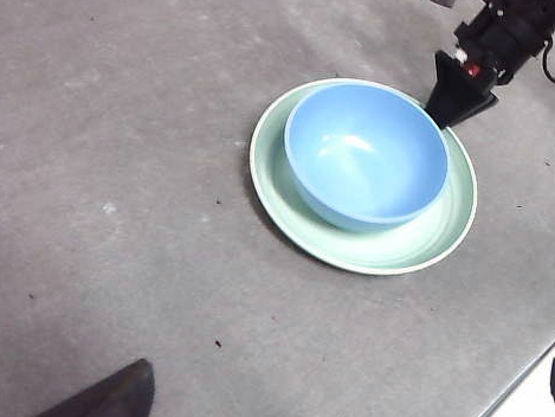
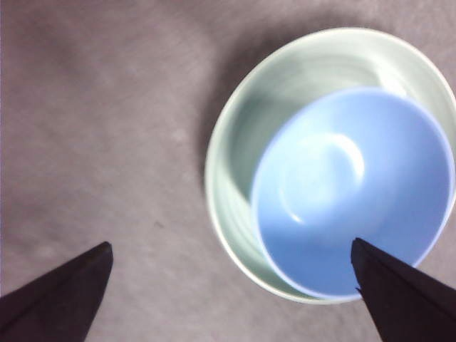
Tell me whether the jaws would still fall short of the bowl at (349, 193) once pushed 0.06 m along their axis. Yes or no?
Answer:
yes
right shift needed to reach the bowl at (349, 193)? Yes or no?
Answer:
yes
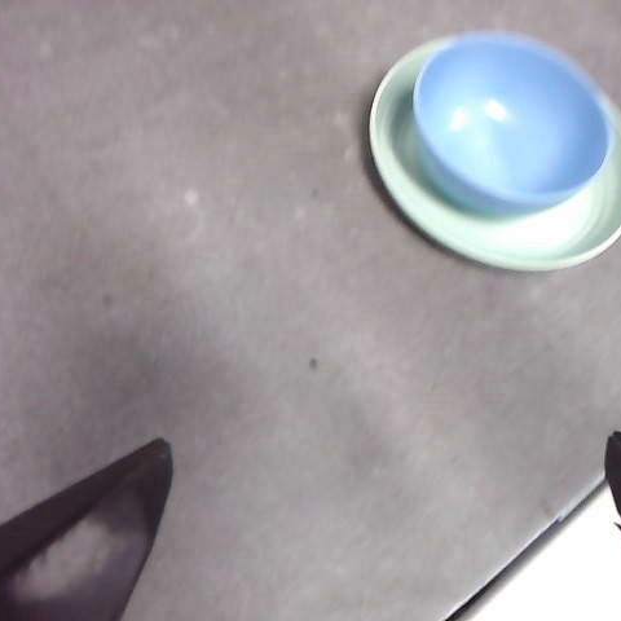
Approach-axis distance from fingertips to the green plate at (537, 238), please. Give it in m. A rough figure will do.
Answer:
0.30 m
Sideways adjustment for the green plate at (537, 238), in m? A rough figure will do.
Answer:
0.10 m right
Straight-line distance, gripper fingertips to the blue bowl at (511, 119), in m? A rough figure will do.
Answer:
0.38 m
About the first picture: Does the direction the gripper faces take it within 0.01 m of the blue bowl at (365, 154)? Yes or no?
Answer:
no
